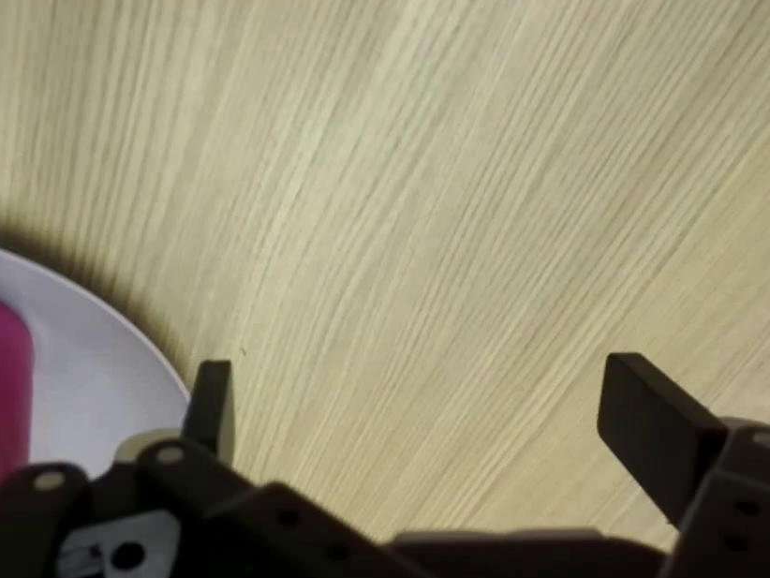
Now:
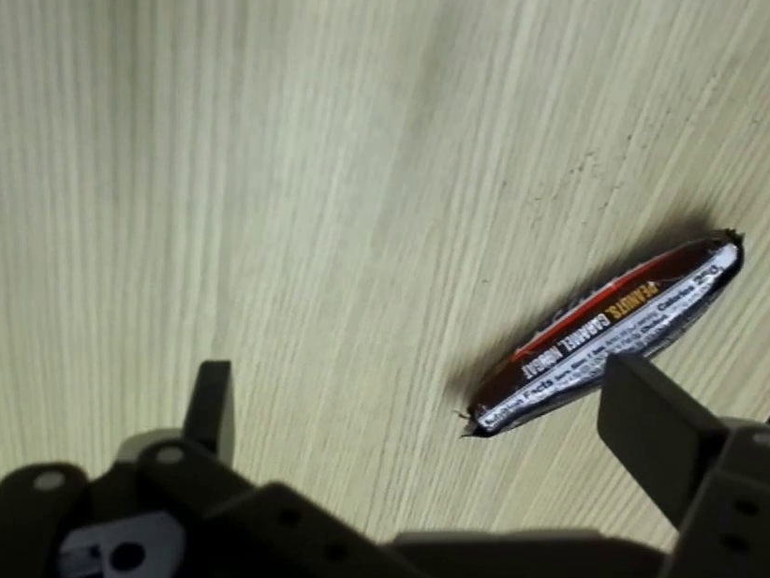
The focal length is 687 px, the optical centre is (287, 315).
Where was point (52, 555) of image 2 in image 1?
on the gripper
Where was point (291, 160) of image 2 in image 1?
hidden
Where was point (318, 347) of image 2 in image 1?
[574, 472]
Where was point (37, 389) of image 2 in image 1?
[371, 482]
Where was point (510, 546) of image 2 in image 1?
on the gripper
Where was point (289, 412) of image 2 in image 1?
[529, 511]
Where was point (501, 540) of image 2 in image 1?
on the gripper
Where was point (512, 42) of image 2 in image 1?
out of view
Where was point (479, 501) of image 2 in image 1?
hidden
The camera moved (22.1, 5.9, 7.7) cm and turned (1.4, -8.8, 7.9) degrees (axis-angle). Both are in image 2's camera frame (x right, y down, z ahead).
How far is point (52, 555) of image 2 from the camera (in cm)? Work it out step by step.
In image 1: it moves with the camera, so can't triangulate
Depth by eye ≈ 9.3 cm
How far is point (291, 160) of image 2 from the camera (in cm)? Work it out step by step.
In image 1: hidden, so can't triangulate
Depth by eye ≈ 23.7 cm
